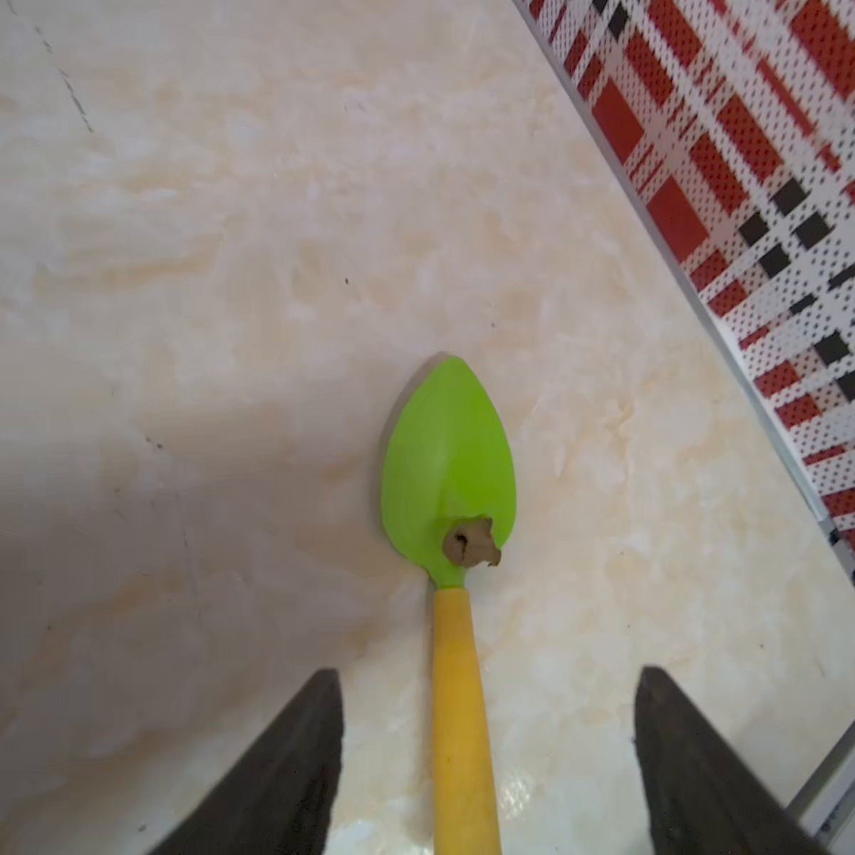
required lateral move for the green blade at pixel (447, 458) ... left
tip-to-yellow handle at pixel (462, 761) offset ... 0.9 centimeters left; 10.4 centimeters down; 4.7 centimeters forward
